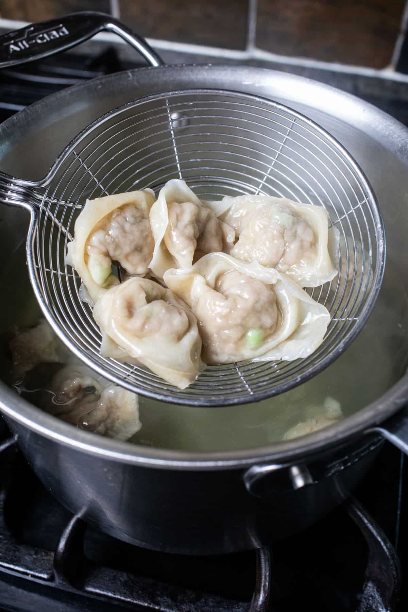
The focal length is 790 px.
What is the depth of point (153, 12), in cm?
40.5
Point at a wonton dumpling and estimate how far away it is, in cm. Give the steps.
Position in the image: (249, 311)
Opposite edges: (164, 276), (322, 339)
Size in the image = √((322 − 164)² + (339 − 276)²) = 170 px
Real size ≈ 6.3 cm
Depth = focal length × real size ÷ size in the image = 790 × 6.3 ÷ 170 = 29.3 cm
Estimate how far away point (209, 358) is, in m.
0.291
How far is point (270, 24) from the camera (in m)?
0.399
